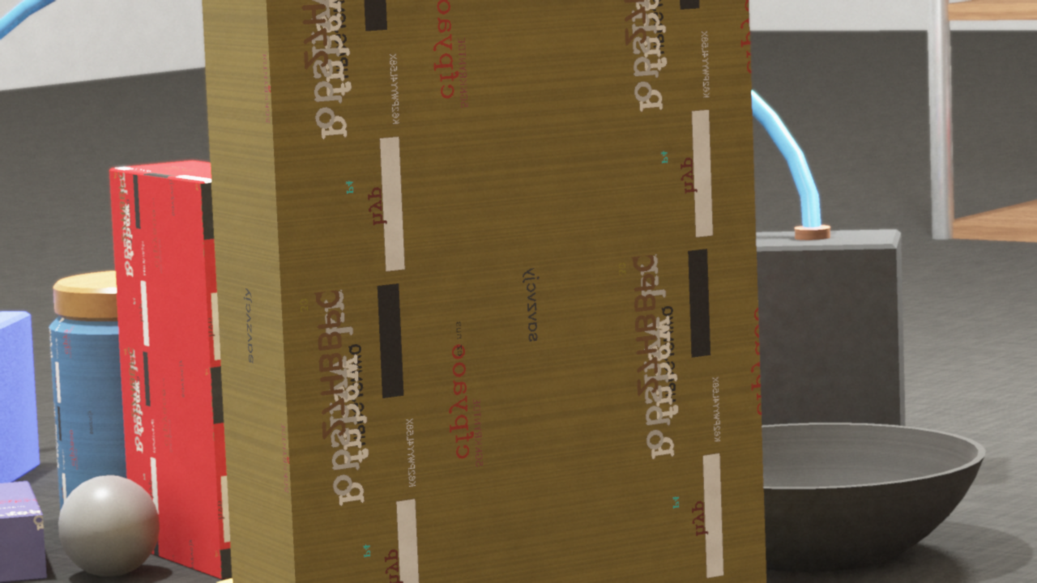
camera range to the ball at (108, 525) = 132.9 cm
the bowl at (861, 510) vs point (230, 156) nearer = Point (230, 156)
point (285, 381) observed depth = 106.0 cm
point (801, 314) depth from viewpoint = 146.3 cm
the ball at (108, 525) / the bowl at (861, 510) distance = 31.4 cm
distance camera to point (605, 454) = 112.5 cm
